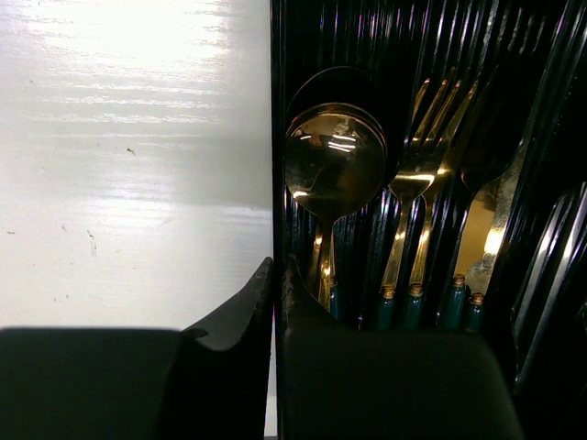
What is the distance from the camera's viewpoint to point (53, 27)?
0.426 ft

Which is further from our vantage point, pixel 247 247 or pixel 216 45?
pixel 247 247

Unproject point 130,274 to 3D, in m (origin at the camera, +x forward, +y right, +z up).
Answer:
(0.184, -0.083, -0.026)

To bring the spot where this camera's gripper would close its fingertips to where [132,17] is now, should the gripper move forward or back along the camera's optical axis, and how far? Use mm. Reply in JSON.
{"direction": "back", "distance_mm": 19}

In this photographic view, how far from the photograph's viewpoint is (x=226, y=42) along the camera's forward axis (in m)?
0.137

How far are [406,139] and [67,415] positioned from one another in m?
0.150

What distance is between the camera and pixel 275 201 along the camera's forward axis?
168 mm

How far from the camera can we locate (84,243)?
173mm

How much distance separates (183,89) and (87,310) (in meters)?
0.130

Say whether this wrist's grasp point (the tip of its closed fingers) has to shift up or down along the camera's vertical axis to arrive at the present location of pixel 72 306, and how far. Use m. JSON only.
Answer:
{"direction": "down", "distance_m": 0.028}

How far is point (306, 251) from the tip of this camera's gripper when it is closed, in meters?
0.027

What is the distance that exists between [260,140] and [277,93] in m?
0.021

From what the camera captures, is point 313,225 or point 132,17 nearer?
point 132,17

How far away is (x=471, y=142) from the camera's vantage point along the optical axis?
0.155 metres

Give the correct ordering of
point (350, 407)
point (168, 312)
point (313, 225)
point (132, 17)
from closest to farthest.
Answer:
point (350, 407) < point (132, 17) < point (313, 225) < point (168, 312)

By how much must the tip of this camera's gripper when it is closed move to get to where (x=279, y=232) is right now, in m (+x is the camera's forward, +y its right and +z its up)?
(0.026, -0.001, 0.012)

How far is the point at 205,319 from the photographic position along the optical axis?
0.286 ft

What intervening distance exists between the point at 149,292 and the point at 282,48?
137 millimetres

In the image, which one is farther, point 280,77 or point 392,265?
point 392,265

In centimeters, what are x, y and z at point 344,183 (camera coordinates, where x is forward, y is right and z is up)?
(14.9, 2.1, 1.6)

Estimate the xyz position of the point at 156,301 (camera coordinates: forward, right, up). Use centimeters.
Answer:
(19.3, -7.4, -4.2)

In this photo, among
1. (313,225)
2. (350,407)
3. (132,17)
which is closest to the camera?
(350,407)

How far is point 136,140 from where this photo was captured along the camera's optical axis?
0.152 m

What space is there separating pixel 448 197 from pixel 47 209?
0.184 meters

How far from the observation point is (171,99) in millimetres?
145

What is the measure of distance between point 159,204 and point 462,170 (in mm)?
139

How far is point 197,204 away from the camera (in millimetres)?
168
